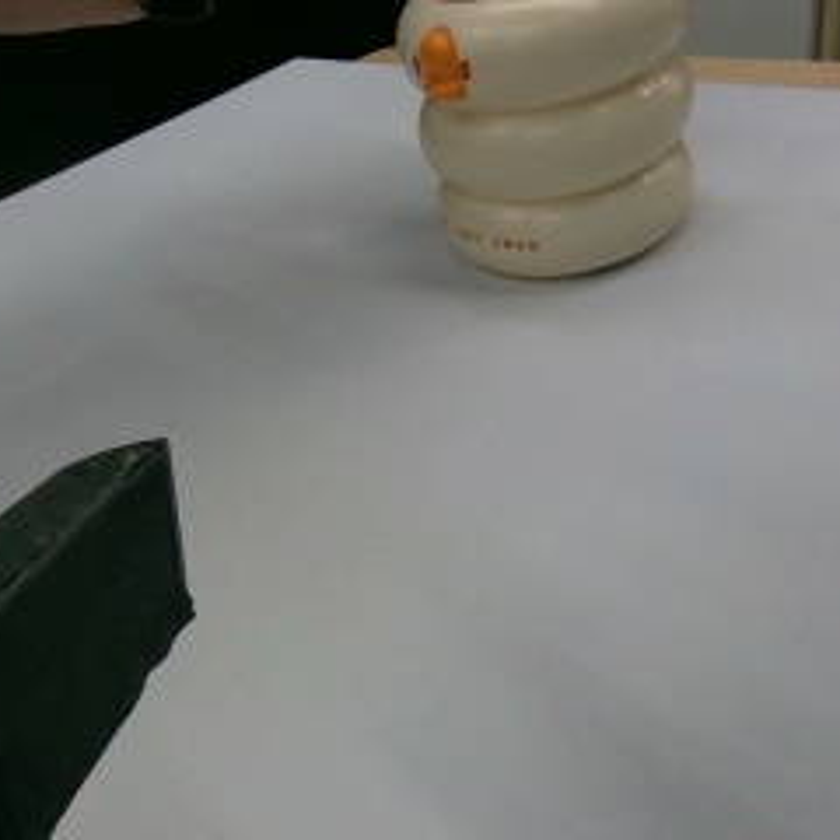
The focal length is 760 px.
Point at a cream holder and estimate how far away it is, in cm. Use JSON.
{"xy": [551, 78], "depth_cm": 23.9}
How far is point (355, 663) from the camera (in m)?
0.182
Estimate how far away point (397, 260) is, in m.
0.331
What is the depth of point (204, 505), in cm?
23.5
